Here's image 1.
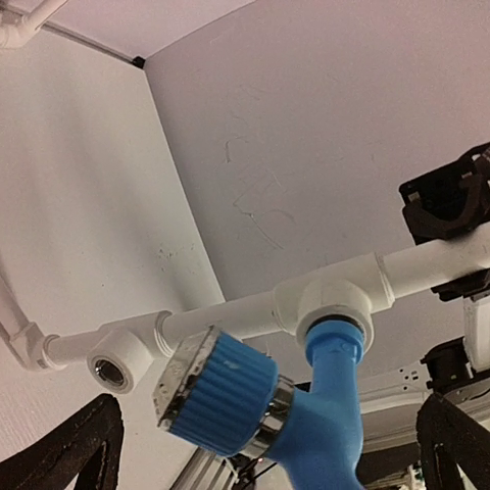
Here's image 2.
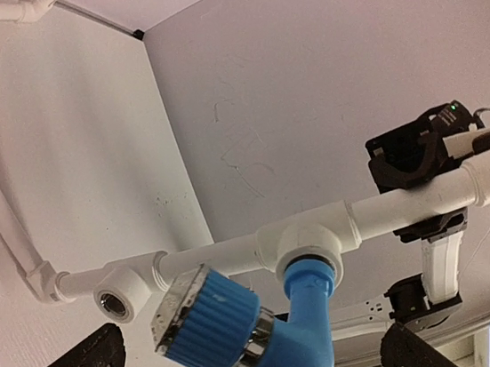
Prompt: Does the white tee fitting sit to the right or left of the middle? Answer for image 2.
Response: right

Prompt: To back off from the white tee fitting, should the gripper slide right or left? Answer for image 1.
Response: left

